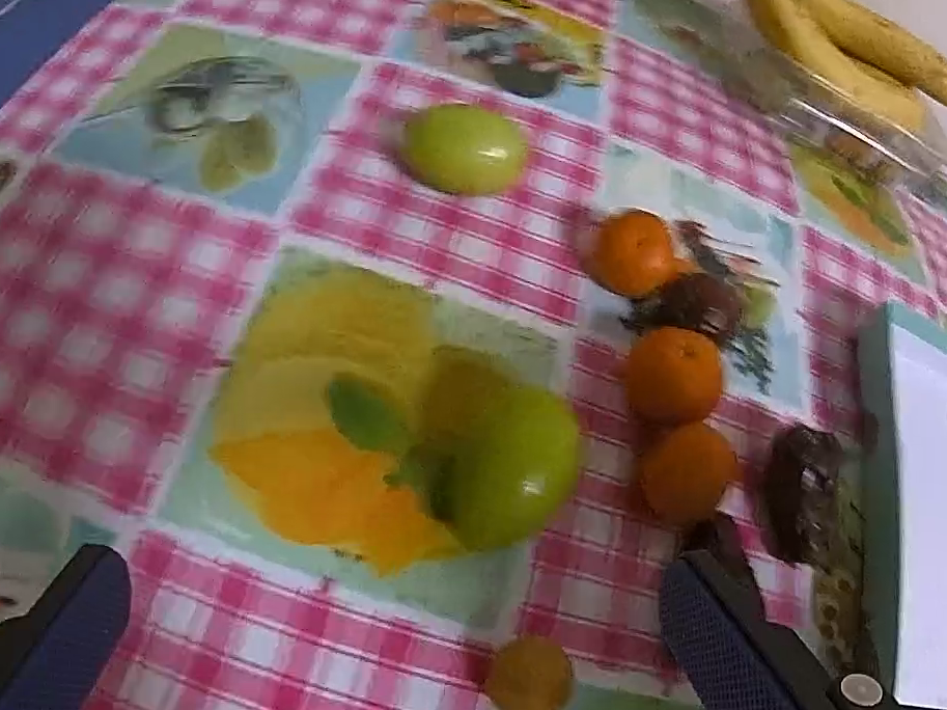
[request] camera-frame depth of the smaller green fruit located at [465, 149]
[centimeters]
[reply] 24.0 cm
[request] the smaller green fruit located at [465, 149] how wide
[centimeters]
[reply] 5.1 cm
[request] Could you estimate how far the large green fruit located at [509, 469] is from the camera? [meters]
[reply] 0.180 m
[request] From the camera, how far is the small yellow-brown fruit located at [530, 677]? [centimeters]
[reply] 16.3 cm
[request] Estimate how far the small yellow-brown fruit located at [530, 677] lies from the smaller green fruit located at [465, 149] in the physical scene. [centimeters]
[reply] 19.0 cm
